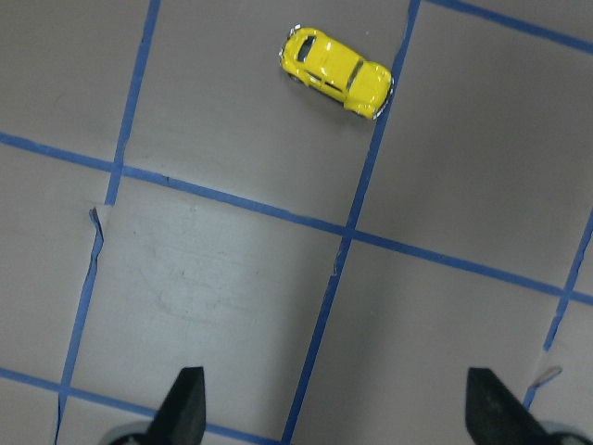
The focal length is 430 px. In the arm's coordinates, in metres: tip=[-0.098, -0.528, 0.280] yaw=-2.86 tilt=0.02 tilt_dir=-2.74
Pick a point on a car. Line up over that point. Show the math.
Car: at (316, 60)
Going straight down, the gripper lands at: (304, 251)
Offset right in the image: about 0.010 m
Offset up in the image: about 0.183 m
Image right, in the arm's axes = (cos(yaw), sin(yaw)) = (cos(-2.86), sin(-2.86)) = (-0.961, -0.278)
Image up, in the arm's axes = (-sin(yaw), cos(yaw)) = (0.278, -0.961)
Move = offset right * image right + offset up * image up = 0.010 * (-0.961, -0.278) + 0.183 * (0.278, -0.961) = (0.041, -0.179) m
New position = tip + move = (-0.098, -0.528) + (0.041, -0.179) = (-0.057, -0.707) m
Distance to move = sqrt(0.041^2 + (-0.179)^2) = 0.184 m
Lined up to begin with (within 0.02 m)? 0.184 >= 0.02, so no
